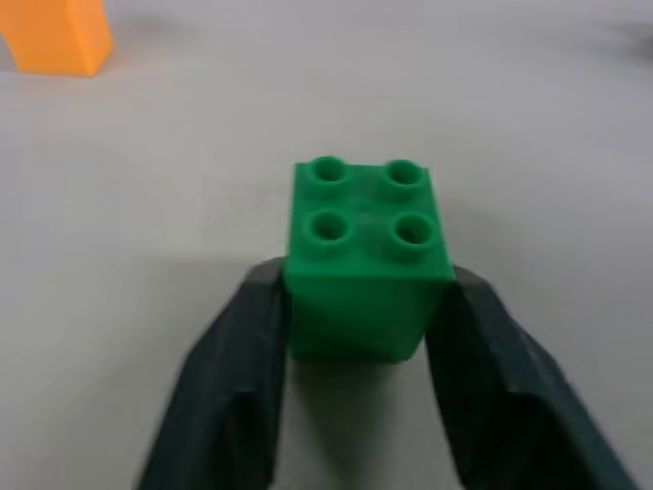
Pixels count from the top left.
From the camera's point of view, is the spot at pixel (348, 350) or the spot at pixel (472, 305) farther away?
The spot at pixel (348, 350)

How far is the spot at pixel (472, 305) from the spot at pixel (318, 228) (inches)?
1.3 in

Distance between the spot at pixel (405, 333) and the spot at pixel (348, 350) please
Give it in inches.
0.5 in

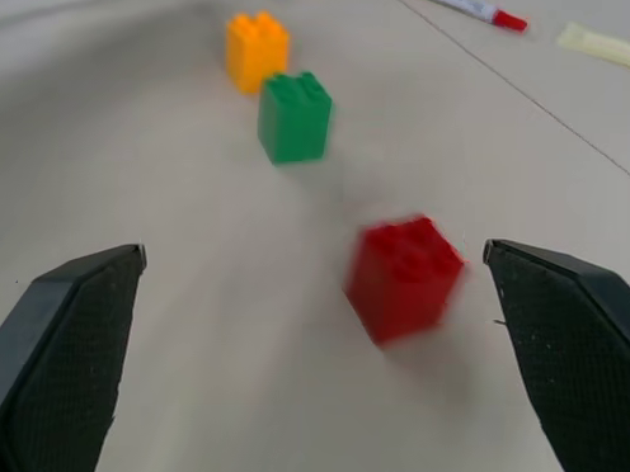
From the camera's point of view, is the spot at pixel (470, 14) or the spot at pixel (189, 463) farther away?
The spot at pixel (470, 14)

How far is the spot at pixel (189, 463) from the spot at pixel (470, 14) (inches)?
17.8 in

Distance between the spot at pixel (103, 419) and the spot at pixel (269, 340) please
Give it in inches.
4.9 in

